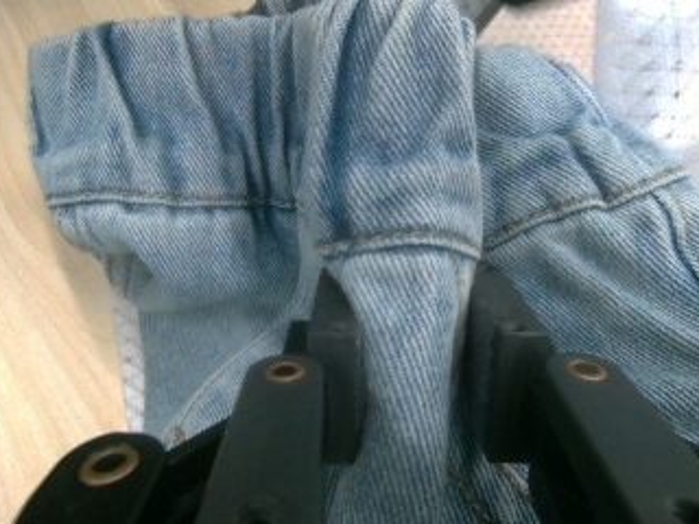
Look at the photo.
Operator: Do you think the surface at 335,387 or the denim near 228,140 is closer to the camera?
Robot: surface at 335,387
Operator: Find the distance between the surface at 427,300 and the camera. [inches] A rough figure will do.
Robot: 3
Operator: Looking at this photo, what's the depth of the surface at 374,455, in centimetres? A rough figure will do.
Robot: 8
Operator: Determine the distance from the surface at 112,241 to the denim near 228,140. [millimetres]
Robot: 37
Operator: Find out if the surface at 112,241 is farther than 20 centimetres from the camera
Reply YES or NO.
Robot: NO
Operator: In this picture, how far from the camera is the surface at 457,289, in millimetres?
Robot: 84
